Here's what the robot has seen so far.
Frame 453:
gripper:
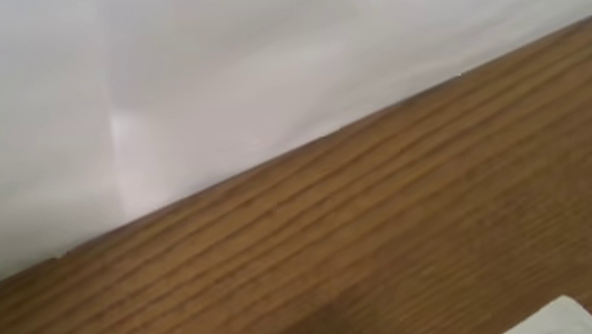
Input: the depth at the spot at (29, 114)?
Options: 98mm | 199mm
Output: 199mm
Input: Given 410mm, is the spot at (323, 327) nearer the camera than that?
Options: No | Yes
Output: Yes
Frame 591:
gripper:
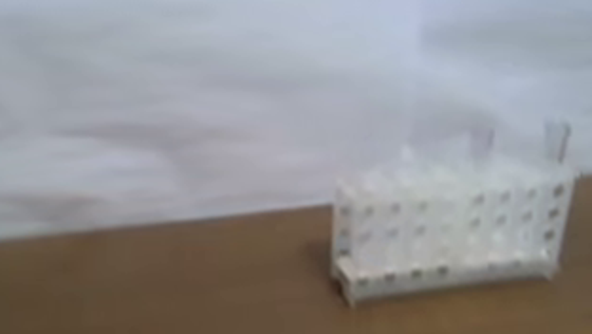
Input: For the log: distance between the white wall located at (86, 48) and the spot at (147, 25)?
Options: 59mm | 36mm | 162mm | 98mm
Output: 59mm
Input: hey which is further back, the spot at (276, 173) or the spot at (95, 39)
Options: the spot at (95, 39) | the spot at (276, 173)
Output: the spot at (276, 173)
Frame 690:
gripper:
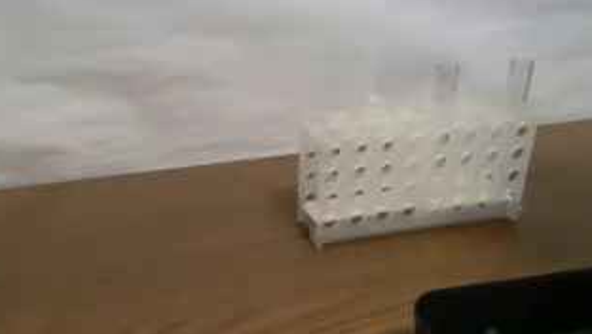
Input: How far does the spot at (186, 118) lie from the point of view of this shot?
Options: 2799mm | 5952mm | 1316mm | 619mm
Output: 619mm
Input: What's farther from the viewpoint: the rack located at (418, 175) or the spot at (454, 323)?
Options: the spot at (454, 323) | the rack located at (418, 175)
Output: the rack located at (418, 175)
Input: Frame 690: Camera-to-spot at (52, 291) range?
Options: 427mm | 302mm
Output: 427mm
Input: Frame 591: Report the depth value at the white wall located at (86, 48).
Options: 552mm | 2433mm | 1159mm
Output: 552mm
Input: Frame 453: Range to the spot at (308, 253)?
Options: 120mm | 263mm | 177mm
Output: 263mm
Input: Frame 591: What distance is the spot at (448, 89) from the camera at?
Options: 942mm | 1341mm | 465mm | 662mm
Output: 662mm
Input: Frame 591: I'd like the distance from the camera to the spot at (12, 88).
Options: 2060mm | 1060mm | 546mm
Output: 546mm
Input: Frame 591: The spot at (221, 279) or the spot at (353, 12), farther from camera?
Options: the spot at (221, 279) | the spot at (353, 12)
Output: the spot at (353, 12)
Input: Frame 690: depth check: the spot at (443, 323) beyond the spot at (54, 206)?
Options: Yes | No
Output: No
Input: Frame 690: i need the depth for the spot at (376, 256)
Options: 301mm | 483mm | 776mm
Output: 483mm
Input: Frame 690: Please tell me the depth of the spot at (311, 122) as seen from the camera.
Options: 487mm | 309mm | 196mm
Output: 487mm
